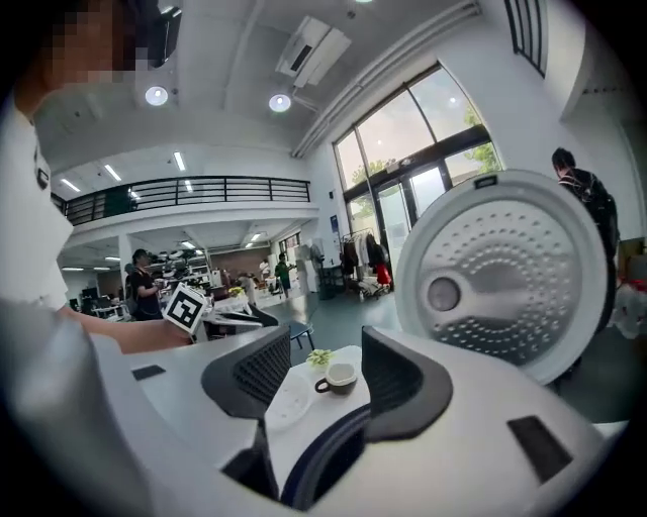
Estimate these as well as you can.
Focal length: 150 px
the depth at point (334, 237) in m?
approximately 4.21 m

What depth does the camera see point (315, 257) at in m?
approximately 4.02 m

At what distance from the camera does point (287, 247) appear in m?
approximately 5.60 m

From this vantage point, how far off is point (250, 168) in m?
approximately 3.88 m

How far would I have to move to get from point (238, 165) to point (287, 247) in a straight line in m?
approximately 3.21 m

Can you measure point (334, 237) to point (250, 168) in m?
approximately 3.20 m

